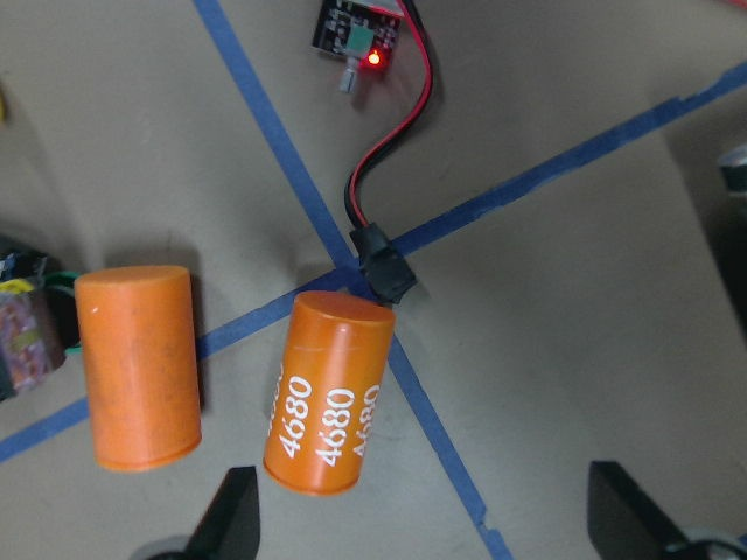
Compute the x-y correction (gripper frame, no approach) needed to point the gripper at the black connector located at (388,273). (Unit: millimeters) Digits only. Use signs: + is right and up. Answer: (-8, 51)
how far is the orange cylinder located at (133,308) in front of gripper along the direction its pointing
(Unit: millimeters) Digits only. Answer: 66
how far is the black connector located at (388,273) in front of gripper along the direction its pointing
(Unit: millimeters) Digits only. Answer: 94
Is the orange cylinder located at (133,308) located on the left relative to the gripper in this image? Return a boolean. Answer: true
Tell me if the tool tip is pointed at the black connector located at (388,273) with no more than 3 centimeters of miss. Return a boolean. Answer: false
